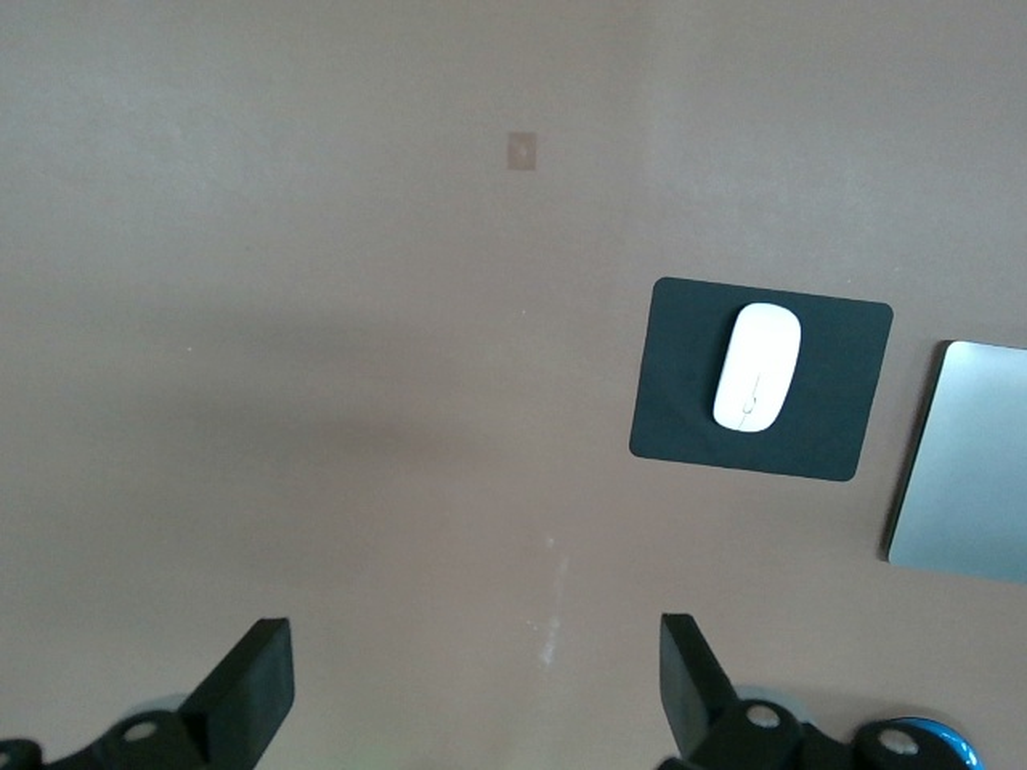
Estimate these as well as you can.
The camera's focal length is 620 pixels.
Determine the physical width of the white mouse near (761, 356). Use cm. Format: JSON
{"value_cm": 6}

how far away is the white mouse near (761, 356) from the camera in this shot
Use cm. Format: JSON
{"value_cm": 53}

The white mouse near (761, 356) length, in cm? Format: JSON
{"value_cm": 11}

